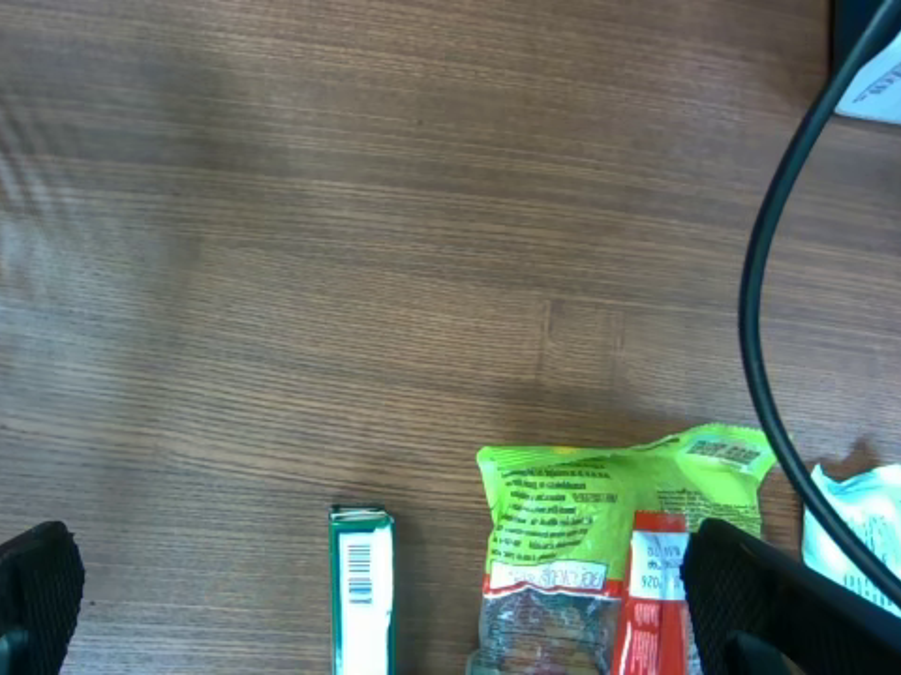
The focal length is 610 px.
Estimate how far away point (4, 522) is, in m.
0.251
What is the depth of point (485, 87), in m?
0.298
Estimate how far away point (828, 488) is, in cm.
26.8
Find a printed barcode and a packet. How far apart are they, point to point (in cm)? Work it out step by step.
Printed barcode: pixel (357, 565), depth ≈ 23.0 cm
Packet: pixel (565, 494), depth ≈ 23.9 cm
Offset across the image ≈ 8.5 cm
Depth offset = 23.9 - 23.0 = 0.9 cm
Distance = √(offset across the image² + depth offset²) = √(8.5² + 0.9²) = 8.5 cm
